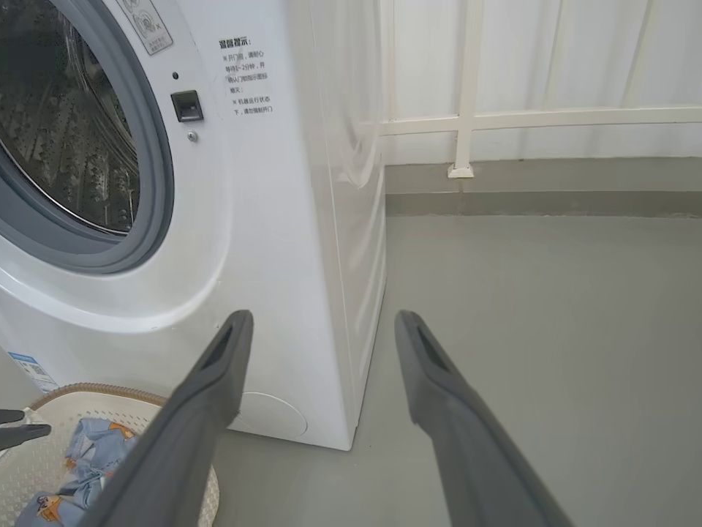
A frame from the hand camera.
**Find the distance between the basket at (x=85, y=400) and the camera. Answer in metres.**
0.46 m

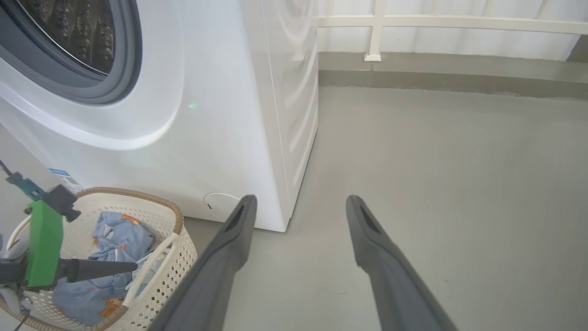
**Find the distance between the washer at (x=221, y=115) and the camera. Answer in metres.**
0.28 m

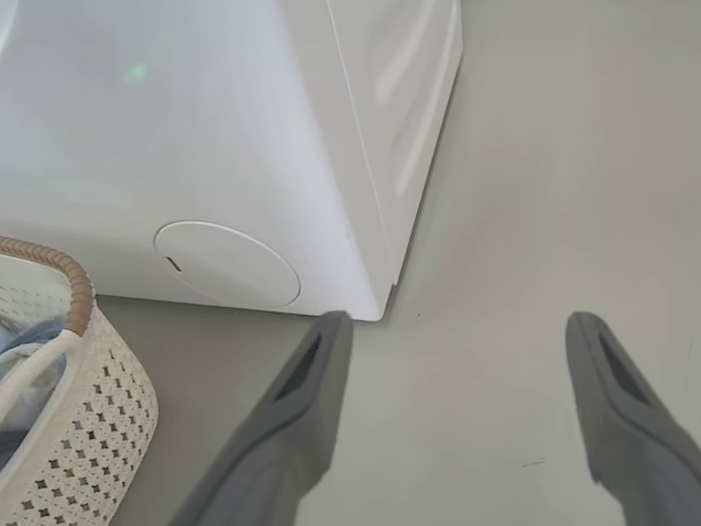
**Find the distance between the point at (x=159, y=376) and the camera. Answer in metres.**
0.46 m

